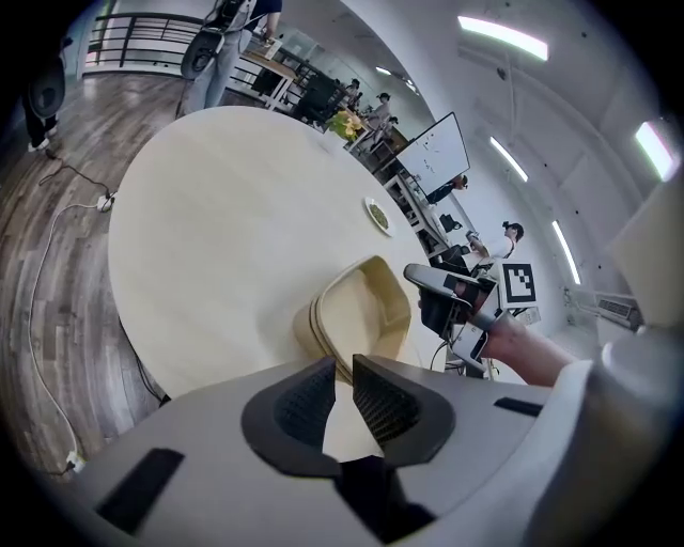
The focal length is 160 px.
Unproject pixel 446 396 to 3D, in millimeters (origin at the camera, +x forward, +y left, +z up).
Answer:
(51, -44, -50)

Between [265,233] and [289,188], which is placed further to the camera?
[289,188]

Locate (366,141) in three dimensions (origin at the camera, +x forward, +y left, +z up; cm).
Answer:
(361.1, -70.3, 373.9)

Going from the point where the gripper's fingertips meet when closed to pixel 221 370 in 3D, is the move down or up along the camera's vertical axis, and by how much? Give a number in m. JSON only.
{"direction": "down", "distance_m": 0.024}

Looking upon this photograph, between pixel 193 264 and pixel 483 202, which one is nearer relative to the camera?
pixel 193 264

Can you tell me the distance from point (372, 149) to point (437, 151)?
9.701ft

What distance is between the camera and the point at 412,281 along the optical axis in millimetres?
230

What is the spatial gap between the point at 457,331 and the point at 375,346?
0.121 m

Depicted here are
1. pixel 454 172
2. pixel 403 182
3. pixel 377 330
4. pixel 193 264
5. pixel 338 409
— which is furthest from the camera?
pixel 454 172

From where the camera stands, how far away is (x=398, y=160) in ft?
5.741

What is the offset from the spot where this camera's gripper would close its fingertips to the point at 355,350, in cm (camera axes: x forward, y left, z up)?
(9.4, -1.2, -4.3)

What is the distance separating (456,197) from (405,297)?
16.705 ft

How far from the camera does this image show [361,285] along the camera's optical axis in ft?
0.843

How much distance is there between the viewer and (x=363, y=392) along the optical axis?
92 millimetres

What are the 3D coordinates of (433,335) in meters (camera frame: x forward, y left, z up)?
(0.431, -0.279, -0.173)

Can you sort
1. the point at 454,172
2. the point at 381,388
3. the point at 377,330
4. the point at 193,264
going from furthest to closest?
the point at 454,172, the point at 377,330, the point at 193,264, the point at 381,388

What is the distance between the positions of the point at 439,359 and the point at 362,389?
453 millimetres

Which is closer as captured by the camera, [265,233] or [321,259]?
[265,233]

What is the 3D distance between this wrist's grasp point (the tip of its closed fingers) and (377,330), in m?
0.145

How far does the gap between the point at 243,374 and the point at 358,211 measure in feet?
1.386

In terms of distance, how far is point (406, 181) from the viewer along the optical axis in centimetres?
172.6

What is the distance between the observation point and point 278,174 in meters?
0.258

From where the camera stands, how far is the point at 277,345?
0.495 ft

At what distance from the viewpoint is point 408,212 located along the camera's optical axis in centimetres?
332.8

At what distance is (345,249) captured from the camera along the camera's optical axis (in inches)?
11.91

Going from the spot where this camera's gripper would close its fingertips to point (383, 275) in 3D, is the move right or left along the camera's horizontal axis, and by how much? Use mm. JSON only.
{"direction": "right", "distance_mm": 61}

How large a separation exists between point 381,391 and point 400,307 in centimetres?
19.5
